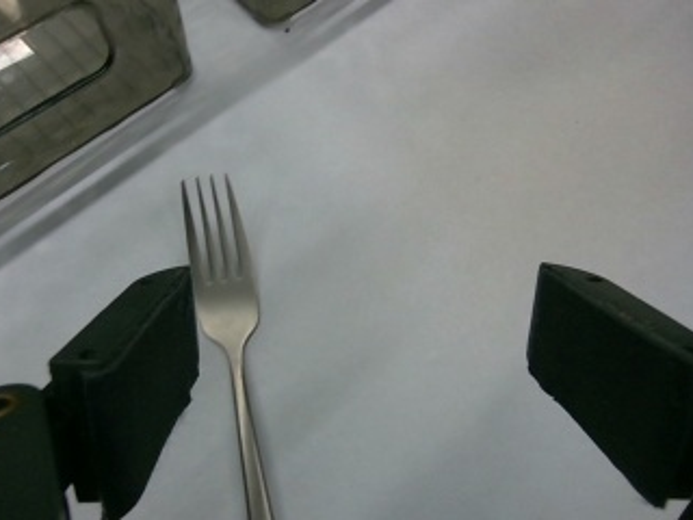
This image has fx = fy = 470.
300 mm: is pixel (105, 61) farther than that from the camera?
no

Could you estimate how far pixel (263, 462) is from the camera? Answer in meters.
~0.166 m

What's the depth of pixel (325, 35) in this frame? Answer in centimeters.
~23.0 cm

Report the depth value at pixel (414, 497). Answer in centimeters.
~16.8 cm

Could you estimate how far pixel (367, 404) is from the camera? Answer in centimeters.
~17.7 cm

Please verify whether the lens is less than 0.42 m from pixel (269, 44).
yes

